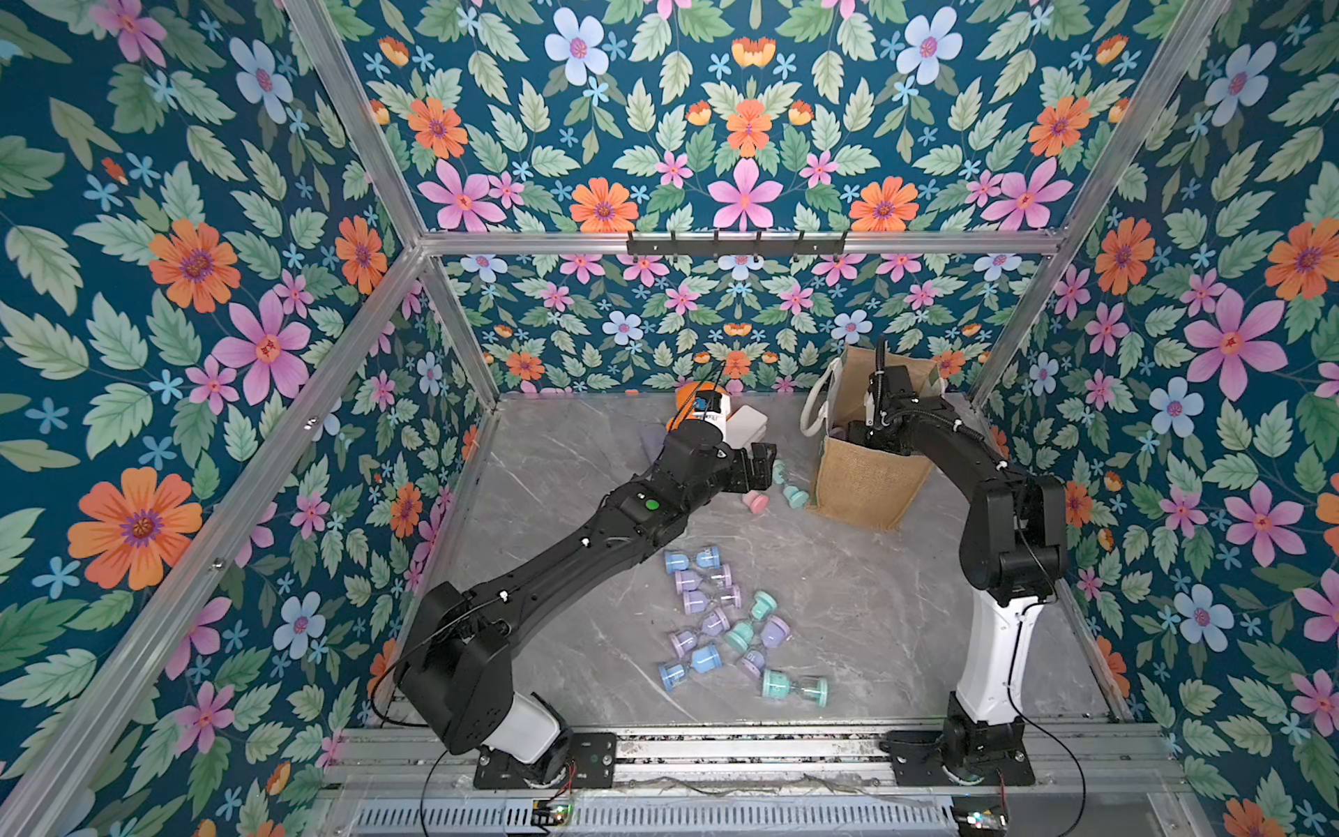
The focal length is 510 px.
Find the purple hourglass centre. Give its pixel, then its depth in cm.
(683, 641), 83.2 cm
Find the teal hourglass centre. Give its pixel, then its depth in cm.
(764, 603), 88.3 cm
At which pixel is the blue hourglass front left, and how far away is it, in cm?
(663, 668), 80.7 cm
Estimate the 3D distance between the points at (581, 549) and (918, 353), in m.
0.952
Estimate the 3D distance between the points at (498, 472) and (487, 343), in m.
0.296
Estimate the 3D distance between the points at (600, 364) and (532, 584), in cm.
79.7
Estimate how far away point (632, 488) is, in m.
0.605
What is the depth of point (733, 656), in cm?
84.7
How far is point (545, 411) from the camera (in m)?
1.214
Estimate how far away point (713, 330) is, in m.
1.126
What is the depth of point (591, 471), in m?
1.094
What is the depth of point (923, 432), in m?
0.702
